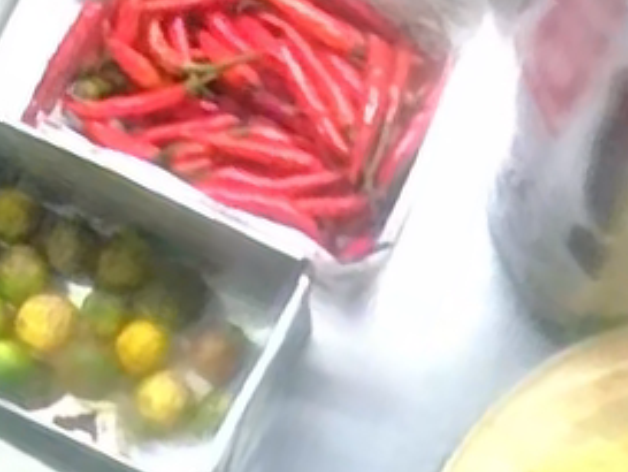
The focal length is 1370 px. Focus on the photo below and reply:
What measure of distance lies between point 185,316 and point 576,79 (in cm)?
17.8

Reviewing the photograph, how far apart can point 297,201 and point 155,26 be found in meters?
0.088

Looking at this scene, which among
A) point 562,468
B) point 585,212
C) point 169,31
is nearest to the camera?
point 585,212

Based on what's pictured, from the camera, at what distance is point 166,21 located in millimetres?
518

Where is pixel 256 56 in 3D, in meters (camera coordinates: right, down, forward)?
(-0.022, -0.067, 0.511)

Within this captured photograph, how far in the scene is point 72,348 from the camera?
49.2 cm

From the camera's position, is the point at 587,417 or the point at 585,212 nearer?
the point at 585,212

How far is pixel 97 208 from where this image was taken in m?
0.525

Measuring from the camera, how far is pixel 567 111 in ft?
1.293

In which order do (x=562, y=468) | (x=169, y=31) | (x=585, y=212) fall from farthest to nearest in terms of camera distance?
(x=169, y=31) > (x=562, y=468) > (x=585, y=212)

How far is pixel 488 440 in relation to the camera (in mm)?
448

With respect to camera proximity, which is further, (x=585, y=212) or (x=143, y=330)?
(x=143, y=330)

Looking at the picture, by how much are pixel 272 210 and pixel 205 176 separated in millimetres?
29

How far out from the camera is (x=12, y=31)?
1.714 ft

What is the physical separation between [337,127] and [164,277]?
3.25 inches

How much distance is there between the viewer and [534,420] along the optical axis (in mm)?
452

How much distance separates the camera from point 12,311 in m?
0.494

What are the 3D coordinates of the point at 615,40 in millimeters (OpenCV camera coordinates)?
(78, -51, 356)

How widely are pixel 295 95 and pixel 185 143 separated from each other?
0.046m

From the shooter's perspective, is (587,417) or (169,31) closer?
(587,417)

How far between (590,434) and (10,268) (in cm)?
21.3

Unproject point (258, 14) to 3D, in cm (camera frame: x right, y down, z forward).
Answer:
(-2.1, -8.3, 51.4)

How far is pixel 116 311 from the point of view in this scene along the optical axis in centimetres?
49.1
